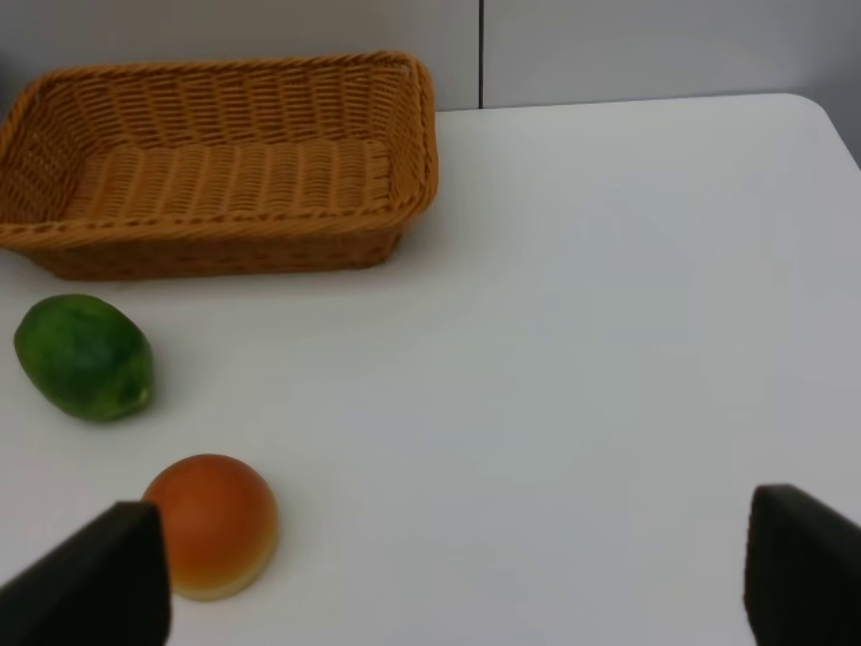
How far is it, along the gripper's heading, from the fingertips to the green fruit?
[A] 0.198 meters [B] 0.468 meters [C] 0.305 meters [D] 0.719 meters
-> C
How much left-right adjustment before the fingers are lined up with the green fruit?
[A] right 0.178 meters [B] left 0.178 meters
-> B
